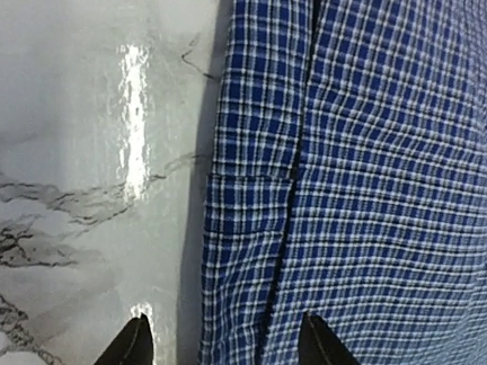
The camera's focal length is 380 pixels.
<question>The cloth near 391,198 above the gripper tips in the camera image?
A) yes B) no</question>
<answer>A) yes</answer>
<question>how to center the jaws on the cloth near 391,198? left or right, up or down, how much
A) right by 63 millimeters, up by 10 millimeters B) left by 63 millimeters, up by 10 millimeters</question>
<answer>A) right by 63 millimeters, up by 10 millimeters</answer>
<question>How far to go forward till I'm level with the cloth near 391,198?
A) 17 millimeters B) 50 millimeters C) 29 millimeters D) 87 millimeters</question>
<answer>B) 50 millimeters</answer>
